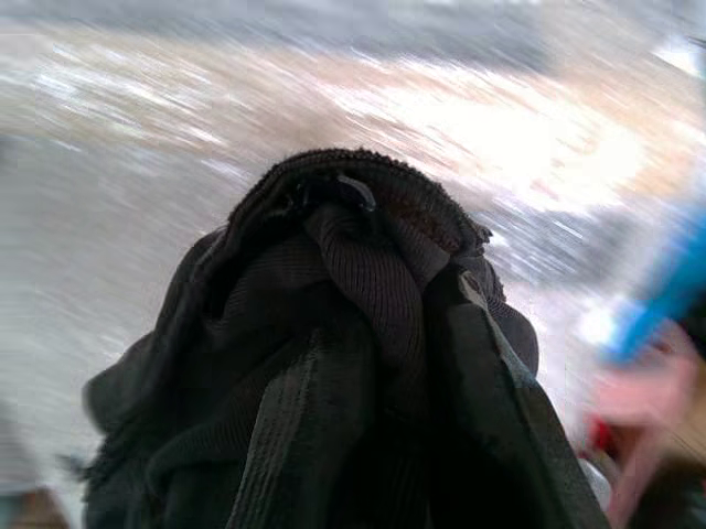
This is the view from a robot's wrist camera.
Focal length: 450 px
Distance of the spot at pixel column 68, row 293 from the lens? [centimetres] It's roughly 25.2 cm from the lens.
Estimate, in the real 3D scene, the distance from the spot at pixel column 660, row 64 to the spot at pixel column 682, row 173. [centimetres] Approximately 5.0 cm.
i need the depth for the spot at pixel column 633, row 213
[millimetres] That's 216 mm.
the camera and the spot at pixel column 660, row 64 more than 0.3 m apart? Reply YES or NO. NO
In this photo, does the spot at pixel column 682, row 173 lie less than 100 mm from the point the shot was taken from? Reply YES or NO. NO
